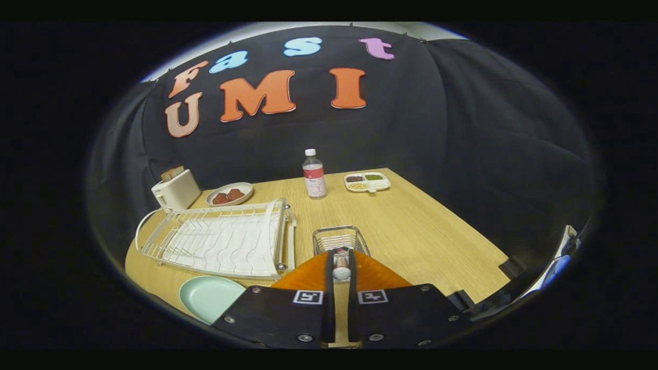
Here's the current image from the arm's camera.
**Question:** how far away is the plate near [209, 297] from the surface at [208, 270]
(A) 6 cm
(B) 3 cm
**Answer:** A

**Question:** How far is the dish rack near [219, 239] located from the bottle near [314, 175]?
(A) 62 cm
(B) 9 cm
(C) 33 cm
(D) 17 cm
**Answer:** C

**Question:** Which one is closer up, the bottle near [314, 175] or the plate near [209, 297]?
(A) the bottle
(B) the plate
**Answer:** B

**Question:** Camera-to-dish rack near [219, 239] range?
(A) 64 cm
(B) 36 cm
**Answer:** B

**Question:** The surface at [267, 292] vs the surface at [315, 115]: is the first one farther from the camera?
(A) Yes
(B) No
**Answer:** B

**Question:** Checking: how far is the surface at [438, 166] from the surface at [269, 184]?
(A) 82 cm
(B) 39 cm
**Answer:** A

